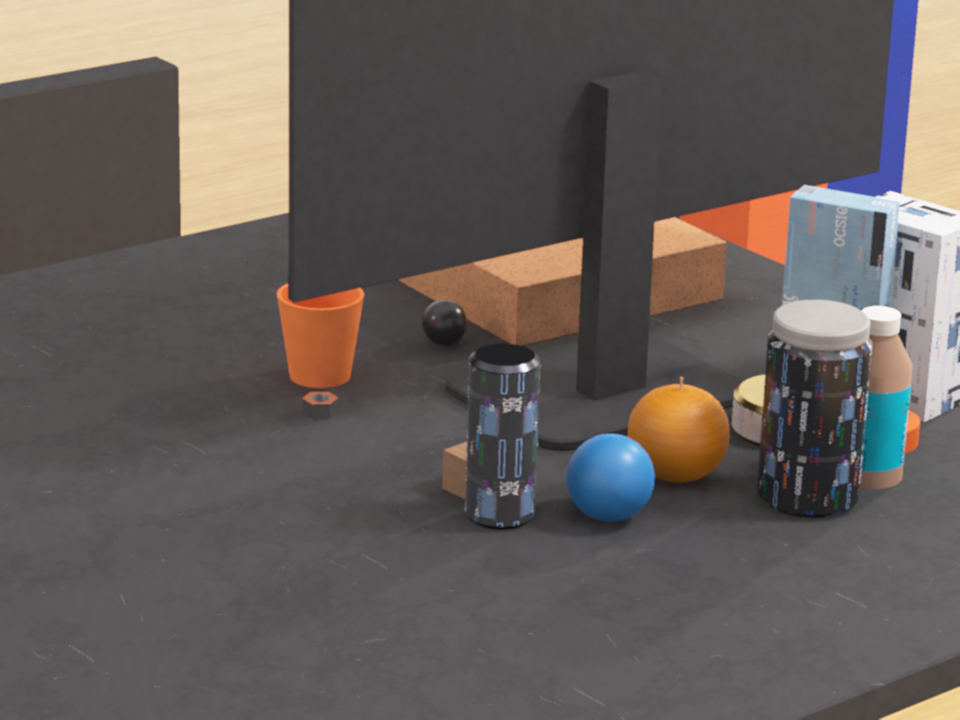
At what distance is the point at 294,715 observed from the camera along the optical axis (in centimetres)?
182.9

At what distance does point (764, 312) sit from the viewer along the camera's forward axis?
253.0 cm

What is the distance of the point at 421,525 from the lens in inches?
82.65

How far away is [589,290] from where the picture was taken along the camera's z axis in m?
2.28

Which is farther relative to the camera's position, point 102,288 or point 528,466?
point 102,288

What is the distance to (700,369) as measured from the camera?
7.789 feet

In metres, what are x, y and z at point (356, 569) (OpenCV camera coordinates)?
(-0.090, 0.153, 2.028)

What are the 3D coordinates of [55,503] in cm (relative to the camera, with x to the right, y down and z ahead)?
(-32.4, 11.0, 211.8)

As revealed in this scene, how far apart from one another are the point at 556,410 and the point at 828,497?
0.886ft

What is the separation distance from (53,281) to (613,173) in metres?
0.60

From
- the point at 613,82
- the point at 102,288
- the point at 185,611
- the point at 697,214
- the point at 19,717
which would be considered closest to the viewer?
the point at 19,717

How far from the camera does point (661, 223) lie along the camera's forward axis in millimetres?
2578

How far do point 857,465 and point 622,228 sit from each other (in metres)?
0.29

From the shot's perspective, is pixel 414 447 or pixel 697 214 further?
pixel 697 214

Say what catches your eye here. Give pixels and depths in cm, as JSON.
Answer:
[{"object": "monitor", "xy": [566, 152], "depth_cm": 223.3}, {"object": "can", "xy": [502, 436], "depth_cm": 206.2}]

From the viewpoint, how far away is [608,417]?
227.3 centimetres

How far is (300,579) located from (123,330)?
20.04 inches

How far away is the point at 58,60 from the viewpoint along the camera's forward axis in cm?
625.4
